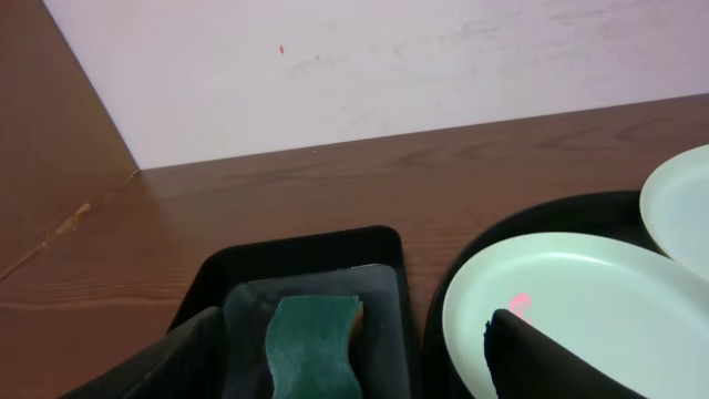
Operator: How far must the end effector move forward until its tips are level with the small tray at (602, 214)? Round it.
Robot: The remaining forward travel before the fingers are even with the small tray at (602, 214) is 9 inches.
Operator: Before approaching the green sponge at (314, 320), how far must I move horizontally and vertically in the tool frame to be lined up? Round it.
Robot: The alignment correction needed for the green sponge at (314, 320) in the tool frame is 1 inch left and 5 inches down.
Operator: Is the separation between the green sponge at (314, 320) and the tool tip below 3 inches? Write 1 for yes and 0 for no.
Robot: 0
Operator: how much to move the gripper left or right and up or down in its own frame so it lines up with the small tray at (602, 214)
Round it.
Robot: To line the gripper up with the small tray at (602, 214) in its own frame, it should move 9 inches right and 3 inches down.
